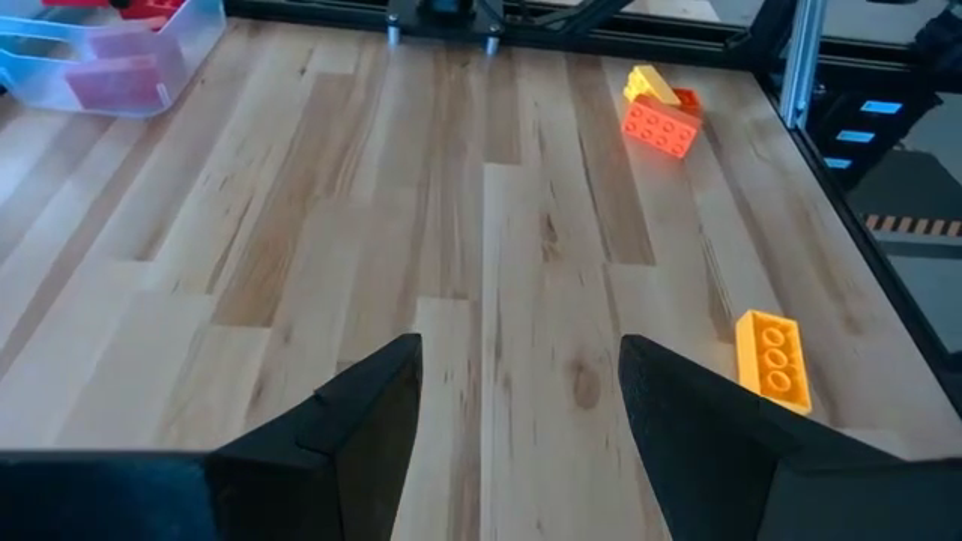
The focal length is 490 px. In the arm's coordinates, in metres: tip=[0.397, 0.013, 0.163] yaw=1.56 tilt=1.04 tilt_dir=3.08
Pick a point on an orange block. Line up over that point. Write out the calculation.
Orange block: at (773, 376)
Where the gripper would land: (474, 534)
Error right in the picture: about 0.183 m
Error up in the picture: about 0.087 m
Picture right, in the arm's axes = (cos(yaw), sin(yaw)) = (cos(1.56), sin(1.56)) = (0.011, 1.000)
Picture up, in the arm's axes = (-sin(yaw), cos(yaw)) = (-1.000, 0.011)
Move = error right * picture right + error up * picture up = 0.183 * (0.011, 1.000) + 0.087 * (-1.000, 0.011) = (-0.085, 0.184) m
Target = tip + move = (0.397, 0.013) + (-0.085, 0.184) = (0.312, 0.197) m
Distance to move = sqrt((-0.085)^2 + 0.184^2) = 0.203 m
Lined up before moving (within 0.02 m)? 0.203 >= 0.02, so no
